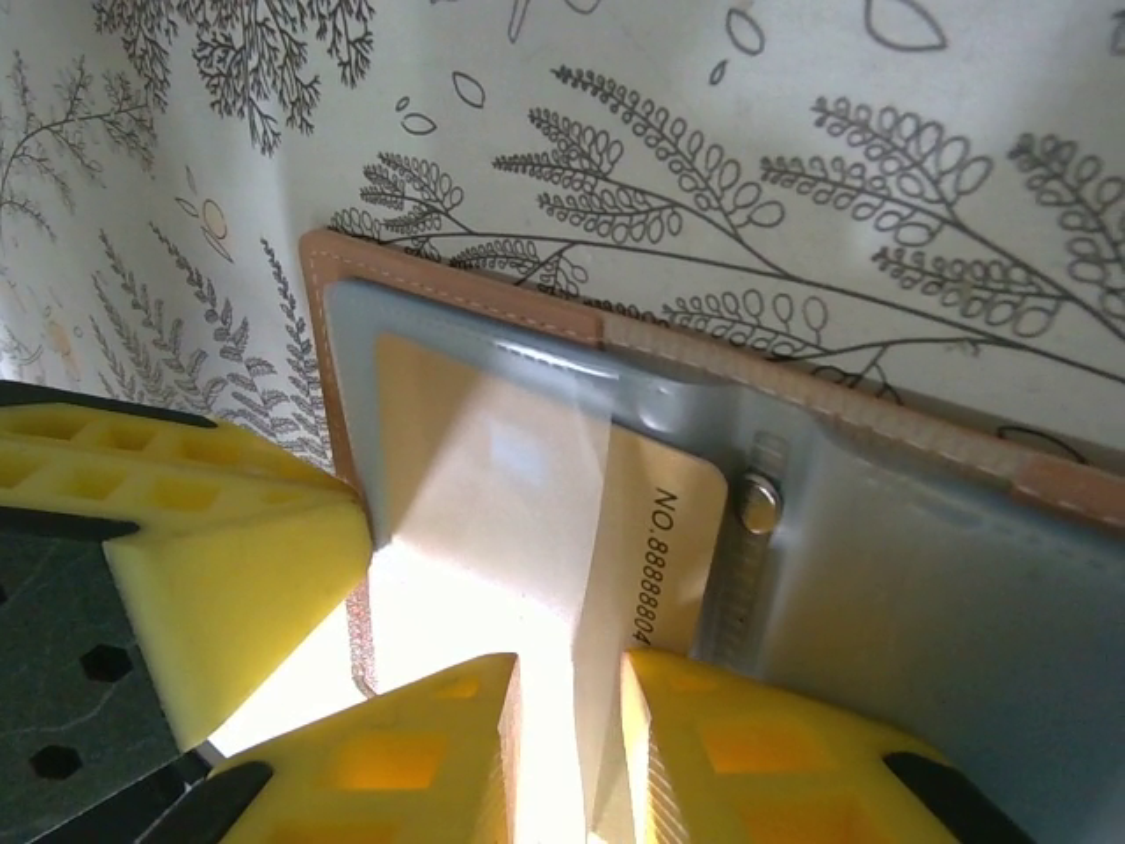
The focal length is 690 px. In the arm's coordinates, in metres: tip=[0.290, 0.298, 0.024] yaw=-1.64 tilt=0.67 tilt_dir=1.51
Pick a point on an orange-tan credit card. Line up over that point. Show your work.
Orange-tan credit card: at (667, 537)
Spot straight below the gripper: (599, 659)
Offset right in the image ~ 0.010 m
Offset up in the image ~ 0.026 m
Image right, in the arm's axes = (cos(yaw), sin(yaw)) = (cos(-1.64), sin(-1.64)) = (-0.069, -0.998)
Image up, in the arm's axes = (-sin(yaw), cos(yaw)) = (0.998, -0.069)
Move = offset right * image right + offset up * image up = 0.010 * (-0.069, -0.998) + 0.026 * (0.998, -0.069) = (0.025, -0.012) m
Target = tip + move = (0.290, 0.298) + (0.025, -0.012) = (0.315, 0.286) m
Length of the move = sqrt(0.025**2 + (-0.012)**2) = 0.028 m
Lined up to begin with (within 0.02 m)? 0.028 >= 0.02, so no
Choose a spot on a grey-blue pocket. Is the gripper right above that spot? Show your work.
Grey-blue pocket: at (913, 598)
Spot straight below the gripper: (599, 659)
Offset right in the image ~ 0.036 m
Offset up in the image ~ 0.029 m
Image right, in the arm's axes = (cos(yaw), sin(yaw)) = (cos(-1.64), sin(-1.64)) = (-0.069, -0.998)
Image up, in the arm's axes = (-sin(yaw), cos(yaw)) = (0.998, -0.069)
Move = offset right * image right + offset up * image up = 0.036 * (-0.069, -0.998) + 0.029 * (0.998, -0.069) = (0.026, -0.038) m
Target = tip + move = (0.290, 0.298) + (0.026, -0.038) = (0.316, 0.260) m
Length of the move = sqrt(0.026**2 + (-0.038)**2) = 0.046 m
Lined up (within 0.02 m)? 0.046 >= 0.02, so no
